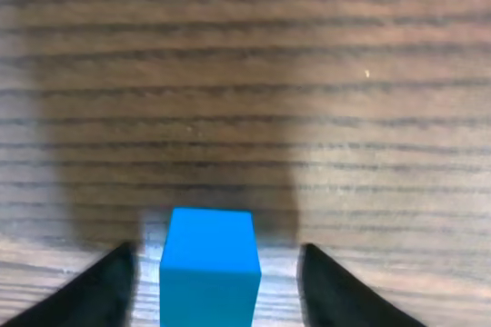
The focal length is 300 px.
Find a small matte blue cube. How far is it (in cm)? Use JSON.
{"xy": [209, 266], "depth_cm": 7.8}
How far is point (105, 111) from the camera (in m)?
0.089
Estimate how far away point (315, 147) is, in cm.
9.4
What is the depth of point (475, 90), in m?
0.087
